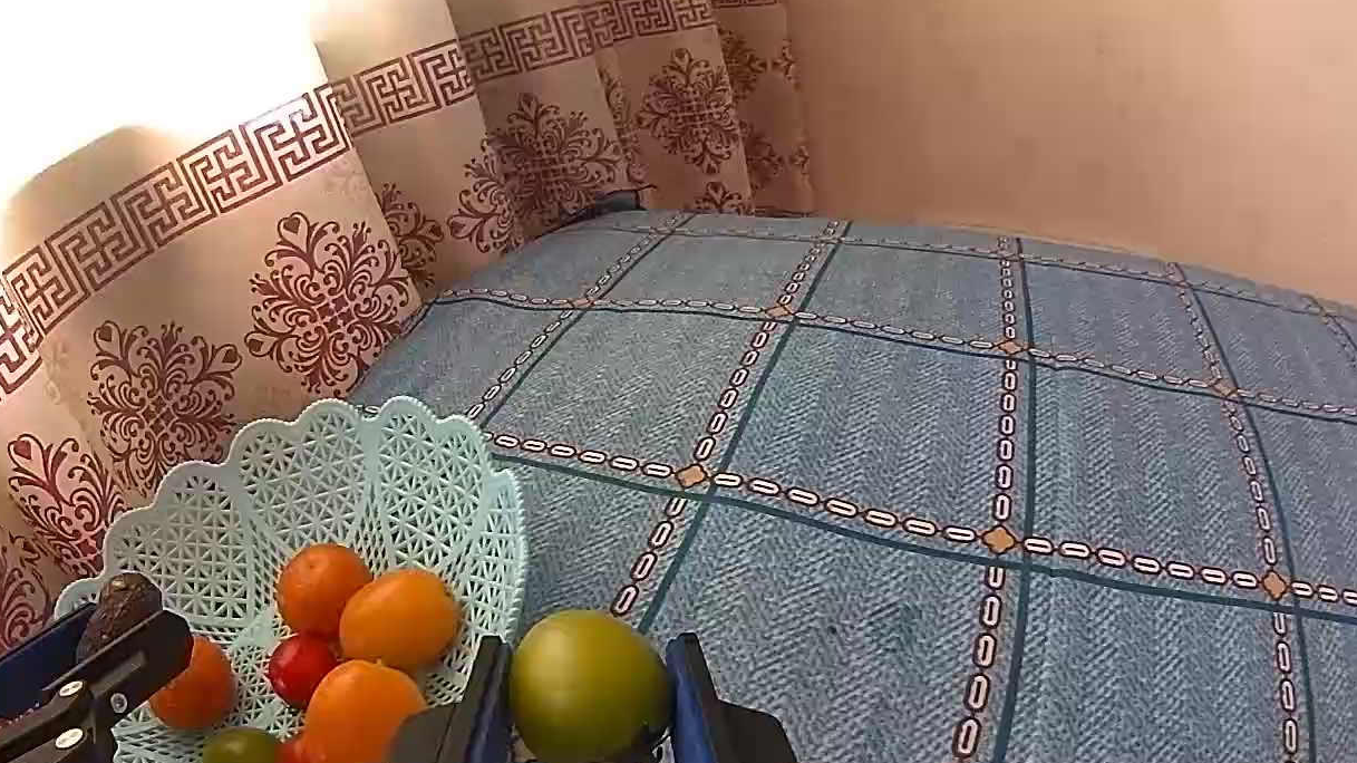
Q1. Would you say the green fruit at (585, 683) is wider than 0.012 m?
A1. yes

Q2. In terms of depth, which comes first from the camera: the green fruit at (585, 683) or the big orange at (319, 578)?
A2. the green fruit

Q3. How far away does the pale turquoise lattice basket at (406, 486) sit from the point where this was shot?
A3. approx. 27.9 cm

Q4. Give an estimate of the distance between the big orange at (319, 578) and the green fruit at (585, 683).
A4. approx. 16.7 cm

